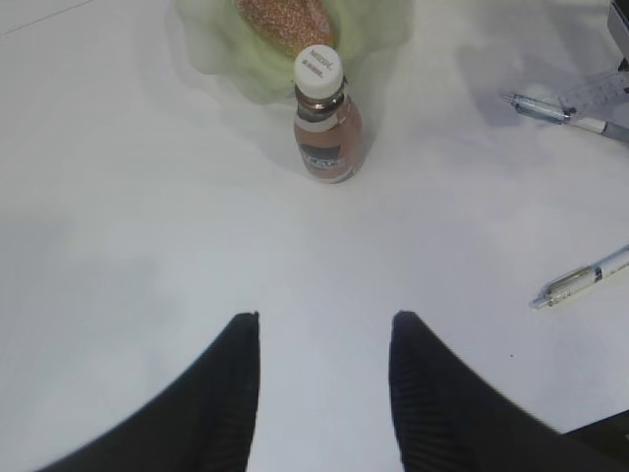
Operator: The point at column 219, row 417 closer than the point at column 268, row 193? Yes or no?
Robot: yes
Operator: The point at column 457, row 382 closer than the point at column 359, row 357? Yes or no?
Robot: yes
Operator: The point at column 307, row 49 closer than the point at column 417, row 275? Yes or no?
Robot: yes
